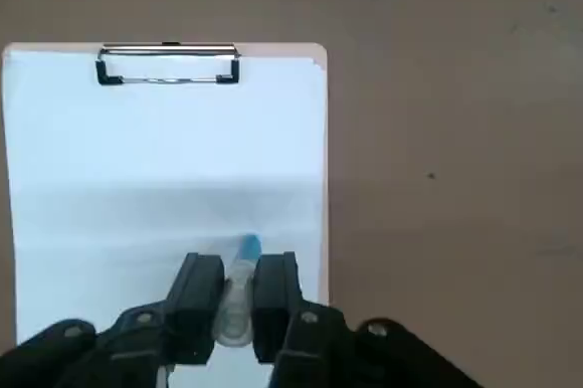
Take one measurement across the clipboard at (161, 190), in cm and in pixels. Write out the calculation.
True size ≈ 22.0 cm
Edge pixels: (10, 192), (326, 189)
Size in pixels = √((326 - 10)² + (192 - 189)²) = 316 px
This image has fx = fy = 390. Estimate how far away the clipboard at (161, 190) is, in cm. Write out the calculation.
Distance from the camera = focal length × true size / size in pixels = 390 × 22.0 / 316 = 27.2 cm
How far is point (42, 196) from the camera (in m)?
0.265
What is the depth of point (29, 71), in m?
0.260
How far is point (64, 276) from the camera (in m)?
0.271
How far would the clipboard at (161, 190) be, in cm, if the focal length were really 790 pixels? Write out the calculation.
Distance from the camera = focal length × true size / size in pixels = 790 × 22.0 / 316 = 55.0 cm
